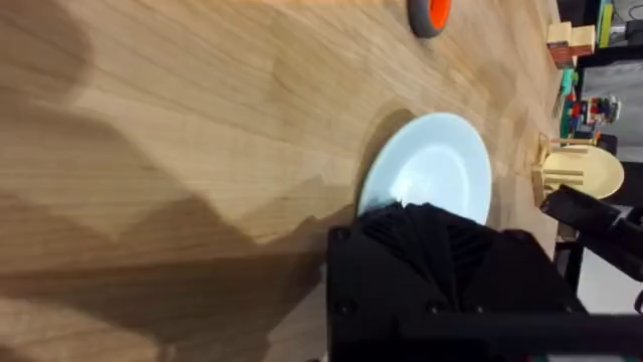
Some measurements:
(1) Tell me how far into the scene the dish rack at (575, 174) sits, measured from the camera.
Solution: 0.609 m.
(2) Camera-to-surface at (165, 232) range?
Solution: 0.110 m.
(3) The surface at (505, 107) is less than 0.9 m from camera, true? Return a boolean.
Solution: True
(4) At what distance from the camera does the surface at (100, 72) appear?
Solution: 0.092 m.
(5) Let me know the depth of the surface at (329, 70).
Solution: 0.163 m.
